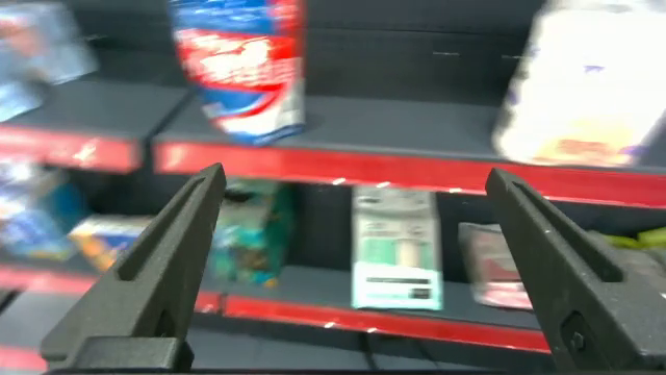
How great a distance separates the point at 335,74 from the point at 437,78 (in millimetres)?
170

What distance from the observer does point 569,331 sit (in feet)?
0.283

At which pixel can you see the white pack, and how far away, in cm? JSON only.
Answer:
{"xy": [588, 89], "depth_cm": 33.0}

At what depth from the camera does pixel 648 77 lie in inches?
12.58

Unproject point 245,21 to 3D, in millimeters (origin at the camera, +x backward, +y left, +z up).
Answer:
(-357, 94, 179)

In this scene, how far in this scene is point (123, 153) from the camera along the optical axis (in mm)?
439

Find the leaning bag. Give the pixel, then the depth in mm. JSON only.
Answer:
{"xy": [241, 64], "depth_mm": 379}

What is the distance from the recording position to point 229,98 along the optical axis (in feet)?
1.322

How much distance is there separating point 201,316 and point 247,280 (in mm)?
409

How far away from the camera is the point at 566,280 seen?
88mm

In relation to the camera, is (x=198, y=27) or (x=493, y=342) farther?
(x=493, y=342)

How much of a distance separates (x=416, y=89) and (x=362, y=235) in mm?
304

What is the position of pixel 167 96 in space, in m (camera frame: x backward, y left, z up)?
(-0.517, 0.254, 0.146)

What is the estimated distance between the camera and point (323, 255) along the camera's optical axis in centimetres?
76.5

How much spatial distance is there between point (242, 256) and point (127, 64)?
1.327ft

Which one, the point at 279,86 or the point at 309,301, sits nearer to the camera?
the point at 279,86

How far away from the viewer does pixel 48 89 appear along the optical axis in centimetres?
53.4

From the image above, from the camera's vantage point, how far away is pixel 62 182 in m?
0.714

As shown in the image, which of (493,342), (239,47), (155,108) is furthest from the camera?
(493,342)
